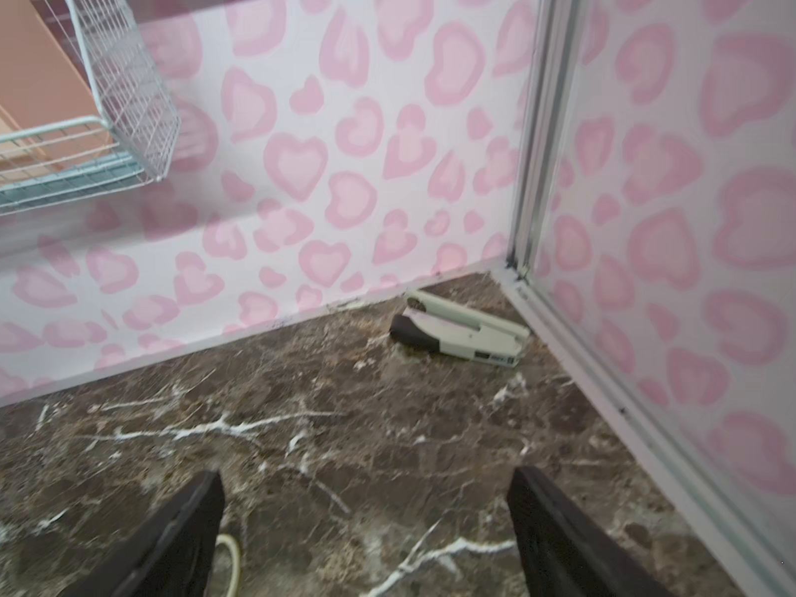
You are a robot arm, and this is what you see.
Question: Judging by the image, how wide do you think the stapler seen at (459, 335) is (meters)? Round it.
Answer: Around 0.06m

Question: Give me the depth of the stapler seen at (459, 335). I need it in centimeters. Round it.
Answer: Around 38cm

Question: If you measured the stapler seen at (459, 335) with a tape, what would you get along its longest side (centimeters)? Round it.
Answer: Around 14cm

